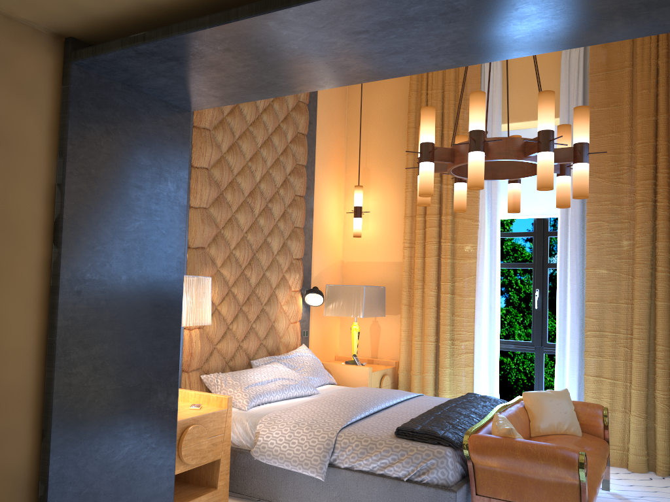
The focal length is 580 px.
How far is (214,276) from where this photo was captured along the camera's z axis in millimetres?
4358

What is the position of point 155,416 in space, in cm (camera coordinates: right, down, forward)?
(-71, 61, 230)

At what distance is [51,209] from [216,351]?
8.40ft

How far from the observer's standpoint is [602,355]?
4845 millimetres

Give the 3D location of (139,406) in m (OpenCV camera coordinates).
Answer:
(-0.75, 0.55, 2.23)

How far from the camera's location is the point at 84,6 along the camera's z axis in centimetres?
176

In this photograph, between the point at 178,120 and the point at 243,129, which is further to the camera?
the point at 243,129

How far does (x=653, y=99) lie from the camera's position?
4.71 meters

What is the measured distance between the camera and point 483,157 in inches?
124

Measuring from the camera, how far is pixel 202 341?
420cm

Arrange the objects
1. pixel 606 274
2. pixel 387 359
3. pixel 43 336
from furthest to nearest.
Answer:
pixel 387 359 > pixel 606 274 > pixel 43 336

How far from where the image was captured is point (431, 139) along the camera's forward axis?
344 cm

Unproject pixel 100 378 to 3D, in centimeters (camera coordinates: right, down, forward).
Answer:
(-84, 41, 207)

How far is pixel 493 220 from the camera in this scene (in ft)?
17.7

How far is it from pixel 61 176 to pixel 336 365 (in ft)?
12.5

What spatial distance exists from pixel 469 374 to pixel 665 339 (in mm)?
1632

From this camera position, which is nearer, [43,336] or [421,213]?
[43,336]

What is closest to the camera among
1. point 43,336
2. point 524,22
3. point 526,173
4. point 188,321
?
point 524,22

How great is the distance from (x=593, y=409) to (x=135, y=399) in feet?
10.9

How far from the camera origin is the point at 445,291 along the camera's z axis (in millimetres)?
5455

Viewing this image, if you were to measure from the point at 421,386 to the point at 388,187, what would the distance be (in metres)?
2.05

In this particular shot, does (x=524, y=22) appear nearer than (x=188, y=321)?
Yes

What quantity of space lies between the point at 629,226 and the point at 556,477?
267 cm
